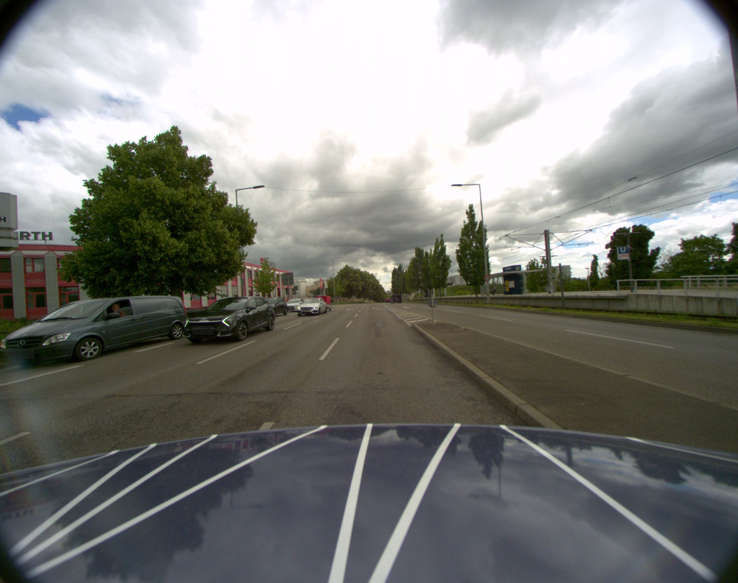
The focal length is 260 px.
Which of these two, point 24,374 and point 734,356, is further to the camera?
point 24,374

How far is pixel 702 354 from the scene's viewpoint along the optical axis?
597 centimetres

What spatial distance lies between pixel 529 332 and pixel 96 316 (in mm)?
14245

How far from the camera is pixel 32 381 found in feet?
19.3

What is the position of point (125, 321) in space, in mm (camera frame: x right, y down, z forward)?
(-8041, 882, 8512)

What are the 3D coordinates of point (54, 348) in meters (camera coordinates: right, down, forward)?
(-8.29, 1.40, 6.80)

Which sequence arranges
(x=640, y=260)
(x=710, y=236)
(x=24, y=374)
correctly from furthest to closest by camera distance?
(x=710, y=236)
(x=640, y=260)
(x=24, y=374)

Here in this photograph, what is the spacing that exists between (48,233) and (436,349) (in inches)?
1549

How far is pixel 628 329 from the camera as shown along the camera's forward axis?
9474mm

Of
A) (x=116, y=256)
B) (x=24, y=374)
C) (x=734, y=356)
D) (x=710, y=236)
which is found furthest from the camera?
(x=710, y=236)

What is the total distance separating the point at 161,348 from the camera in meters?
9.21

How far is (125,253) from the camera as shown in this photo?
1369 centimetres

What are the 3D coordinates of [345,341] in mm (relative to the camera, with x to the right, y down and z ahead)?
(-889, 1657, 9149)

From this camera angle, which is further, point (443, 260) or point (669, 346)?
point (443, 260)

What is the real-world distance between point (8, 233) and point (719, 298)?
38.9 m

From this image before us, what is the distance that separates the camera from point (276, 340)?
9862 mm

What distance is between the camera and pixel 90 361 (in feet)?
24.2

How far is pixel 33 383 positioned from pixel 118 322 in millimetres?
2867

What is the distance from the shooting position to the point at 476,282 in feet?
84.1

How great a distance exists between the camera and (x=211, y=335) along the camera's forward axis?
8.61m

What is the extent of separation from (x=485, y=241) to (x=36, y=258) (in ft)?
138

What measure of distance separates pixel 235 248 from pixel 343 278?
59.3m

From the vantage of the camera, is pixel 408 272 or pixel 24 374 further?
pixel 408 272
